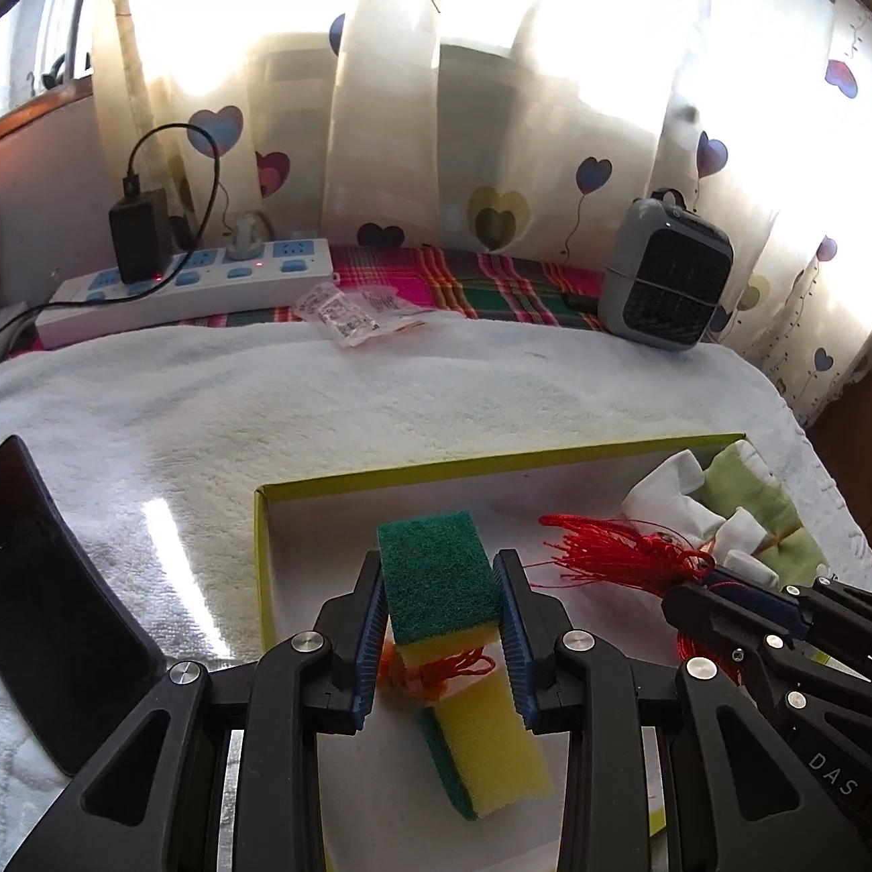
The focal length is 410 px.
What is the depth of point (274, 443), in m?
0.181
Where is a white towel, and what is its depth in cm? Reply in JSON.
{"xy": [307, 403], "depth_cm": 20.2}
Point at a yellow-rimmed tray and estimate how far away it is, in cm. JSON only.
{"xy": [495, 463], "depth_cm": 16.0}
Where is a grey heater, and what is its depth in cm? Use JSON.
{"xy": [666, 276], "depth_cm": 28.6}
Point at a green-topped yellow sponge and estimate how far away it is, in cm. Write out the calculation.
Location: (438, 577)
Opposite edges: (386, 597), (493, 576)
Size in pixels = √((493 − 386)² + (597 − 576)²) = 109 px
Actual size ≈ 2.8 cm
Distance from the camera = focal length × actual size / size in pixels = 410 × 2.8 / 109 = 10.5 cm
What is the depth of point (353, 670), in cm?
7.3
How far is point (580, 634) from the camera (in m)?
0.080
